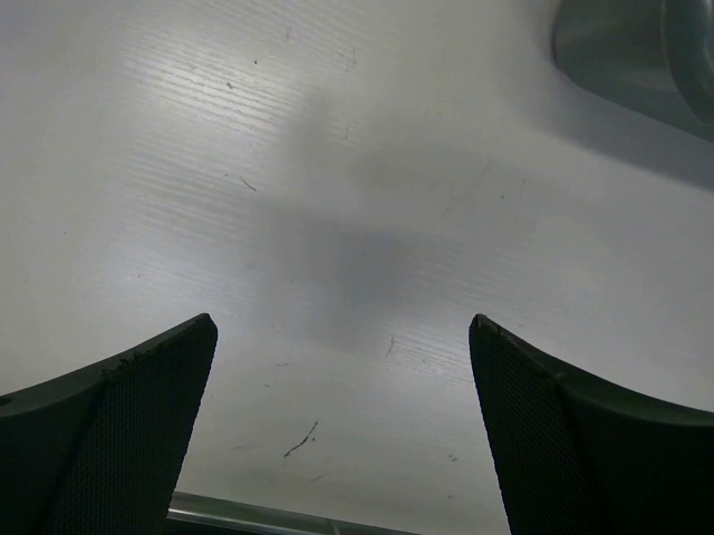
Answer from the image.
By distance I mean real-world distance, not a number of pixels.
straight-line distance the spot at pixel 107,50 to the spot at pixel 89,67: 14 millimeters
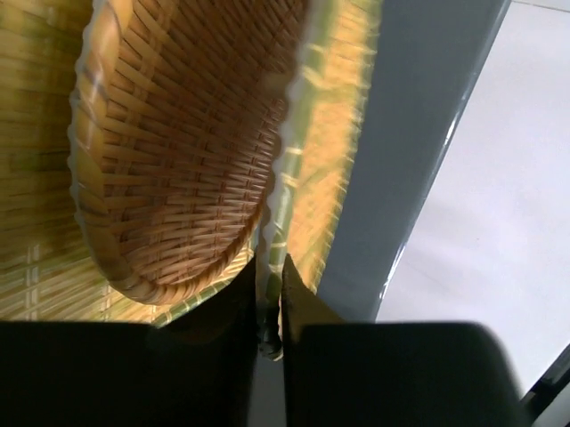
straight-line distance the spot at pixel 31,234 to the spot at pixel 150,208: 43 millimeters
